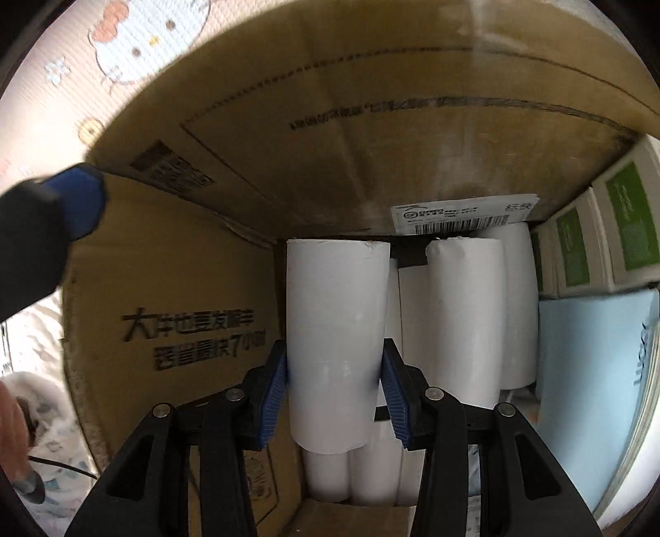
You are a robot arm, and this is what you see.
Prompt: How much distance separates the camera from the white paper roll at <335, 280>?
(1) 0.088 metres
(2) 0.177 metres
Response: 1

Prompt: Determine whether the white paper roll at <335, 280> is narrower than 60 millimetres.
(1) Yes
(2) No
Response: 1

